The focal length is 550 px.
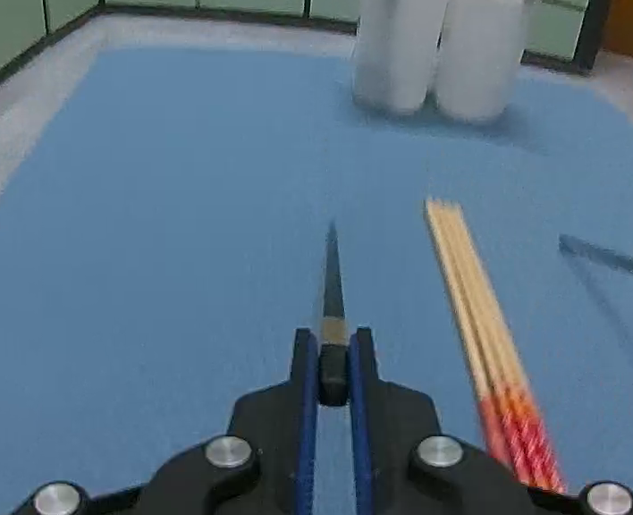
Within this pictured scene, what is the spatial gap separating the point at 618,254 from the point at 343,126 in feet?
0.770

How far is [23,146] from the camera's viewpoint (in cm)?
130.6

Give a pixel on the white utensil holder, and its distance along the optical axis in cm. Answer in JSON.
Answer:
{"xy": [436, 40], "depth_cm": 42.6}

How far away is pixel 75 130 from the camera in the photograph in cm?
40.7

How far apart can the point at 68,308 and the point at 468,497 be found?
254 millimetres

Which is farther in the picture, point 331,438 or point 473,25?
point 473,25

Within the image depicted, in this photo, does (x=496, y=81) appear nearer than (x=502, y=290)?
No

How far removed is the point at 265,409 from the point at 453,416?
0.171 m

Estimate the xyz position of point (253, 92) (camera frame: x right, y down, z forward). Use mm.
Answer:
(-57, -146, 472)

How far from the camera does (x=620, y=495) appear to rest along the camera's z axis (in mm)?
63

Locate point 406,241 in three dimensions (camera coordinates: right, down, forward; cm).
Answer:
(5.5, -0.9, 33.4)

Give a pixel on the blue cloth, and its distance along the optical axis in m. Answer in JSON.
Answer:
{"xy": [148, 210], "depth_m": 0.337}

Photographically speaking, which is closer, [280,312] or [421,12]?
[280,312]

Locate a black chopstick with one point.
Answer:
(330, 280)

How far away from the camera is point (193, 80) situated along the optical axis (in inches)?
19.01

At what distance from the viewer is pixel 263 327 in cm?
27.4

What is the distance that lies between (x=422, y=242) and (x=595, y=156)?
231 millimetres

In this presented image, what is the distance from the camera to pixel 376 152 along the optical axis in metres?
0.409

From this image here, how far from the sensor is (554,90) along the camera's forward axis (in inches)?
21.66

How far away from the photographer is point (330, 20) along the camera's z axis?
6.738ft
